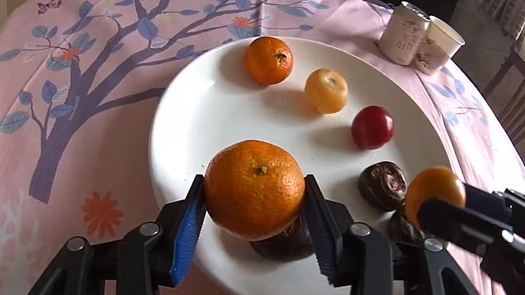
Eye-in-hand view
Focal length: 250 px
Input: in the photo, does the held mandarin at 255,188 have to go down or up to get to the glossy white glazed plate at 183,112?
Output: Up.
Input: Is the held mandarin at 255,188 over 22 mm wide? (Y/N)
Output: Y.
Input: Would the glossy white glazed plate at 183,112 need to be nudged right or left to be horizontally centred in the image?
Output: Right.
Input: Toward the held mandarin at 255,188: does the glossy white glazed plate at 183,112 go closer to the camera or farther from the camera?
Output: Closer.
